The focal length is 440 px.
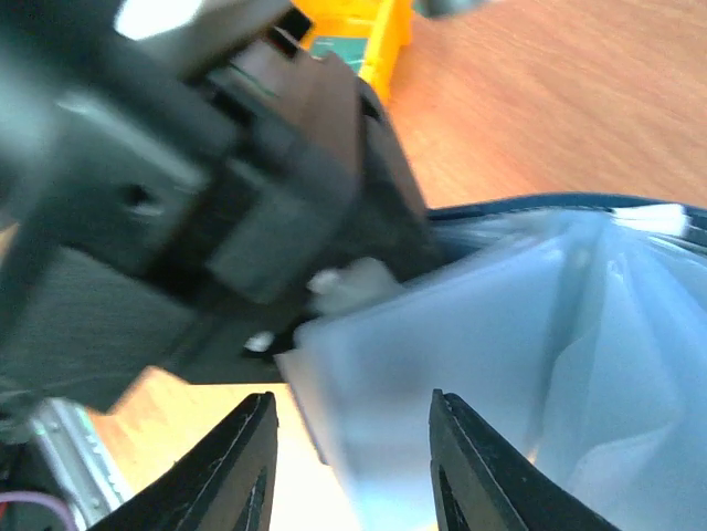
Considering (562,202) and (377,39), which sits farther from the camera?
(377,39)

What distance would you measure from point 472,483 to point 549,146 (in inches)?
14.55

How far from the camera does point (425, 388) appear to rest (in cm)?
9.9

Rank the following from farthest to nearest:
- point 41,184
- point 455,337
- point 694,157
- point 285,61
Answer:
point 694,157
point 455,337
point 285,61
point 41,184

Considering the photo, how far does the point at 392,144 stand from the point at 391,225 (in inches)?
0.60

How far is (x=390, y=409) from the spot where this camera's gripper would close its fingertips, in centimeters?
0.9

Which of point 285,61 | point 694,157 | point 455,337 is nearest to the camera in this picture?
point 285,61

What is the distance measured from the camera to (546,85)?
38.9 centimetres

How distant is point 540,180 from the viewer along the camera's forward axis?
364 millimetres

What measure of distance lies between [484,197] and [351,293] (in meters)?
0.312

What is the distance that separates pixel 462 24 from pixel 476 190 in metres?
0.182

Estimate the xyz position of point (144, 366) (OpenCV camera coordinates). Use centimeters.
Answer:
(-3.2, 1.6, 6.6)

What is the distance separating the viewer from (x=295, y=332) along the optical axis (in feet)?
0.298

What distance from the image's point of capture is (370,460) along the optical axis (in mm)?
106

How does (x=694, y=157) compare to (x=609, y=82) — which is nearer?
(x=694, y=157)

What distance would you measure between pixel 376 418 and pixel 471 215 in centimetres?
5.1

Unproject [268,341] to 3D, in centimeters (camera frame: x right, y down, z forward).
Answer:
(-1.7, 1.6, 9.0)

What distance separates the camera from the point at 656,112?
1.181 ft

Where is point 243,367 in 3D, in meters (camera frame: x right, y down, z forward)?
(-0.023, 0.023, 0.093)

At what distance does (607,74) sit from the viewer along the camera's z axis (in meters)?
0.379

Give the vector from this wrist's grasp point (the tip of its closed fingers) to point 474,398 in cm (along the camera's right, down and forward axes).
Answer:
(3.0, -0.1, 1.0)

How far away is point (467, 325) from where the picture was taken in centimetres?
9.4

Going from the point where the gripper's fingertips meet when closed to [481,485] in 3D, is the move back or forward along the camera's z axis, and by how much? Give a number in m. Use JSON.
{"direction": "back", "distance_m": 0.037}

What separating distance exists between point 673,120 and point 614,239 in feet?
1.164

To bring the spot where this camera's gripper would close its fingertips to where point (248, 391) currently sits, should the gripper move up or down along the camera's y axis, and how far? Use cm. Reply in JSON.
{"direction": "down", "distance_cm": 7.4}

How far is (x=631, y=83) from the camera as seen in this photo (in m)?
0.372
